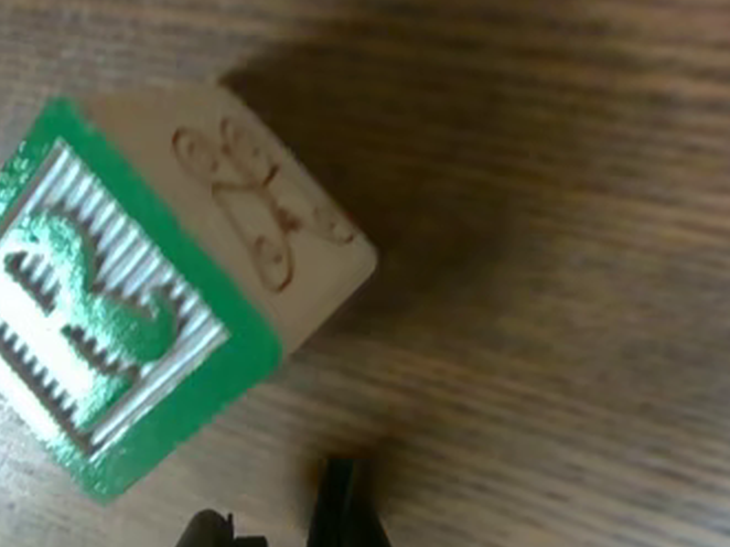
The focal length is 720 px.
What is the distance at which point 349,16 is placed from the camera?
8.0 centimetres

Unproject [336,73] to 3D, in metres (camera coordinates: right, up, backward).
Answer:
(-0.003, 0.022, -0.082)

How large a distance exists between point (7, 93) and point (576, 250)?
3.00 inches

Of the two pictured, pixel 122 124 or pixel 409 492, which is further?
pixel 409 492

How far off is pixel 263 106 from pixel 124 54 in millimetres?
20

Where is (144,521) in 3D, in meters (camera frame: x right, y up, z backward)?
(-0.035, -0.039, -0.108)

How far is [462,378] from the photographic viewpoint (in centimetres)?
8.8

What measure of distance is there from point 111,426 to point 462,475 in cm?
4.6

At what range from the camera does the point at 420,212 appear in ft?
0.28

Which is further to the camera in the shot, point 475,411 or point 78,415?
point 475,411

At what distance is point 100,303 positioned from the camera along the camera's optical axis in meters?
0.06

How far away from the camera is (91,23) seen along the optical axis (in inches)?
3.43

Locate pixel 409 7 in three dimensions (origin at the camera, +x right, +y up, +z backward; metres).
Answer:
(0.004, 0.028, -0.078)

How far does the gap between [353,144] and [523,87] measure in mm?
19

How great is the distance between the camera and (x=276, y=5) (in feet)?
0.27

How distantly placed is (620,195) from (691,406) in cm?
2.4

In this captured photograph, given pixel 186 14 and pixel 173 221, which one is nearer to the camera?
pixel 173 221

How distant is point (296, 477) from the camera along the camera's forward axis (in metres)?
0.10

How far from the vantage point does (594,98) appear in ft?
0.25

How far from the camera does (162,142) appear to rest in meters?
0.07
